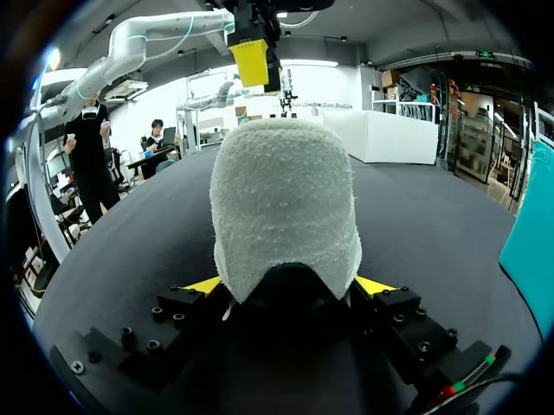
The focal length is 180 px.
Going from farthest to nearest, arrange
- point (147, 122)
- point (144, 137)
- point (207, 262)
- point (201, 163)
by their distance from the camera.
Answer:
point (147, 122) → point (144, 137) → point (201, 163) → point (207, 262)

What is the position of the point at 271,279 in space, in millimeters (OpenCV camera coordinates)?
(-7, 27, 69)

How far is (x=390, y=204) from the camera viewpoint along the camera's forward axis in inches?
9.41

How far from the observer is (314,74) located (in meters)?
3.676

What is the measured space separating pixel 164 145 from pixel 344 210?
2.433 m

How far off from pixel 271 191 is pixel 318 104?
4228 mm

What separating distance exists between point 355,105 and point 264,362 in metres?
5.298

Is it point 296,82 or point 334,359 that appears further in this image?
point 296,82

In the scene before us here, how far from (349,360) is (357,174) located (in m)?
0.350

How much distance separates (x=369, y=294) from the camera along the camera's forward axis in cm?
8.2

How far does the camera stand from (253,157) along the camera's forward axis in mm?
61

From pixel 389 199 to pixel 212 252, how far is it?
10.14 inches

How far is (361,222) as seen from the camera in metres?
0.205

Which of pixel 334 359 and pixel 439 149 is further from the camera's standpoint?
pixel 439 149

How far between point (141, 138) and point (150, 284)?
197.31 inches

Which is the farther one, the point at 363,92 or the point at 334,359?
the point at 363,92

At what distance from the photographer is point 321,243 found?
0.072 metres

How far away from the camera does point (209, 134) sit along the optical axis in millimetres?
3804

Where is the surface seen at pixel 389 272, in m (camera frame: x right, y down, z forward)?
(0.087, 0.052, 0.135)

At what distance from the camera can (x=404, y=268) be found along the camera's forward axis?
0.444 feet

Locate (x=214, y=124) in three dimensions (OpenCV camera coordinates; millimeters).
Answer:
(-1864, -2188, 3826)

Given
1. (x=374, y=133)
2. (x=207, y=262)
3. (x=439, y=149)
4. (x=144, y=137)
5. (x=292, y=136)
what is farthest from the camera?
(x=144, y=137)

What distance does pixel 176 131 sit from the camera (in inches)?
69.68
